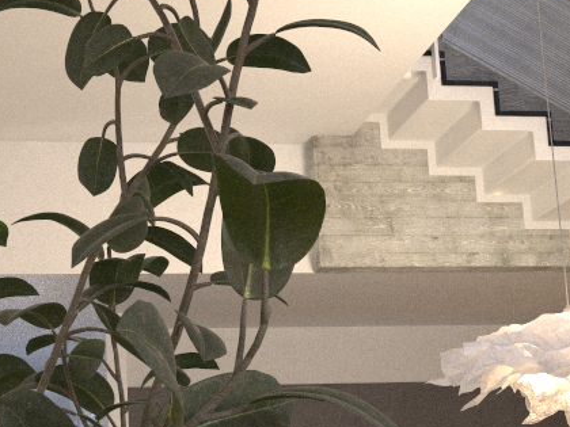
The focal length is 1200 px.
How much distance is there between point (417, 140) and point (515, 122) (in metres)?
0.87

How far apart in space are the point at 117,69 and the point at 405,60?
4119mm

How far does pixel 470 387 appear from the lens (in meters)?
5.24

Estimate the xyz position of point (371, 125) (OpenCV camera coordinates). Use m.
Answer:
(0.52, -0.53, 7.57)

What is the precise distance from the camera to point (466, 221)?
297 inches

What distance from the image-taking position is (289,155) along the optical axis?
7582 millimetres

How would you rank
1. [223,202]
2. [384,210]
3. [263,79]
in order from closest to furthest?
[223,202], [263,79], [384,210]

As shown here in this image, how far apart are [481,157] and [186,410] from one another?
19.9 feet

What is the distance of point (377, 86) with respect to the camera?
6744 mm

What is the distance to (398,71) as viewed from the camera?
6.55m

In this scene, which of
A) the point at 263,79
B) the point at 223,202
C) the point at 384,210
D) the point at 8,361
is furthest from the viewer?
the point at 384,210

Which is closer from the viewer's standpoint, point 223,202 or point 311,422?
point 223,202

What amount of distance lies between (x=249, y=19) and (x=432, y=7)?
4020mm

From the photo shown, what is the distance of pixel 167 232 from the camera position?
2325 millimetres

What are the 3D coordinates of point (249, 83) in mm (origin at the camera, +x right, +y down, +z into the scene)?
(-199, -695, 6565)

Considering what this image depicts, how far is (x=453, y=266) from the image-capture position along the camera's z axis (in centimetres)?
744

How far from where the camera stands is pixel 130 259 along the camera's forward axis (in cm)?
245

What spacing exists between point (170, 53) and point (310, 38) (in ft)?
14.2

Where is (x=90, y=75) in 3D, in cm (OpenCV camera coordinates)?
(-35, -25, 217)

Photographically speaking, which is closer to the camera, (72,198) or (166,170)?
(166,170)

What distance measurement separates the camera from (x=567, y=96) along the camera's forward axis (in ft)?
22.6

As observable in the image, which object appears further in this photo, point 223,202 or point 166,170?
point 166,170

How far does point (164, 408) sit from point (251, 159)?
68 cm
